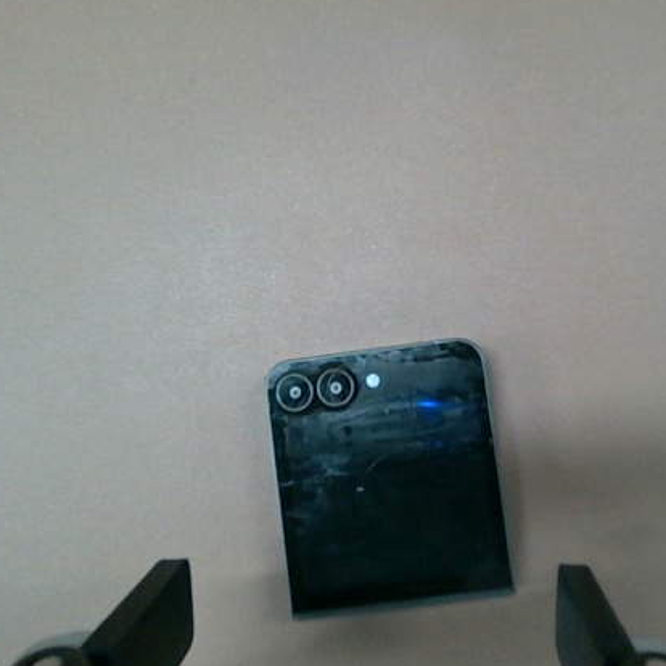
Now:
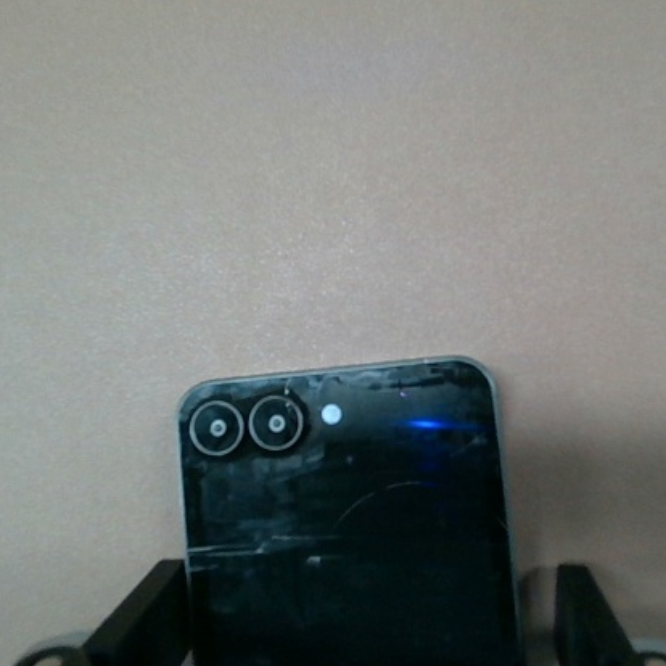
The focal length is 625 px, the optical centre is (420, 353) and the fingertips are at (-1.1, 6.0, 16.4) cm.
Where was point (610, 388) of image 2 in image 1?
[592, 374]
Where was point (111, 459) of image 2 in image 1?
[212, 420]
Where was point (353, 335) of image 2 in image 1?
[382, 326]
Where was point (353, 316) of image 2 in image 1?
[381, 312]
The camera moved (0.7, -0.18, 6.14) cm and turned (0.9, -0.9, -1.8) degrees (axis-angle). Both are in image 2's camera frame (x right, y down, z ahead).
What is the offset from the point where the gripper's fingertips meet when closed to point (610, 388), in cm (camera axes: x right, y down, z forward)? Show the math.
In image 1: (592, 374)
Lens distortion: small
With the camera's turn undone = (592, 374) rotated by (-0.9, 0.9, 1.8) degrees = (602, 390)
Disparity in x = 602 - 610 = -8 px, too small to triangulate
Estimated depth ≈ 14.8 cm
Right of the camera = (x - centre x) * depth / focal length = (610 - 420) * 14.8 / 625 = 4.5 cm
Down from the camera = (y - centre y) * depth / focal length = (388 - 353) * 14.8 / 625 = 0.8 cm
Offset = (right, down, depth) - fingertips = (4.5, 0.8, 14.8) - (-1.1, 6.0, 16.4) = (5.6, -5.2, -1.6) cm
Would closing now pinch that exact spot? no
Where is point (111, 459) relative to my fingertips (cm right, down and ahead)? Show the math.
In image 1: (212, 420)
Lens distortion: small
With the camera's turn undone = (212, 420) rotated by (-0.9, 0.9, 1.8) degrees = (220, 423)
Disparity in x = 220 - 111 = 109 px
Pixels from centre = 220 - 420 = -200 px
Depth = (focal length * move right - pixels from centre * move ahead) / disparity = (625 * 0.7 - (-200) * 6.14) / 109 = (437.5 - (-1228)) / 109 = 1665.5 / 109 = 15.3 cm
Right of the camera = (x - centre x) * depth / focal length = (111 - 420) * 15.3 / 625 = -7.6 cm
Down from the camera = (y - centre y) * depth / focal length = (459 - 353) * 15.3 / 625 = 2.6 cm
Offset = (right, down, depth) - fingertips = (-7.6, 2.6, 15.3) - (-1.1, 6.0, 16.4) = (-6.5, -3.4, -1.1) cm
Would closing now pinch that exact spot? no
